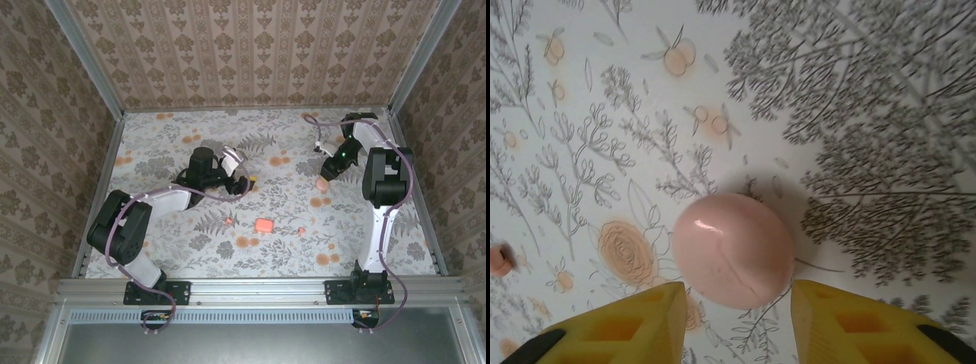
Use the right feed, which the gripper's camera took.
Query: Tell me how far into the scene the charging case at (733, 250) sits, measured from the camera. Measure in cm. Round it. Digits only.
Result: 10
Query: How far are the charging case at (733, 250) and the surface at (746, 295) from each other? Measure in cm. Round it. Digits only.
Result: 2
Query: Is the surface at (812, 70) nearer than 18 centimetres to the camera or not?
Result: Yes
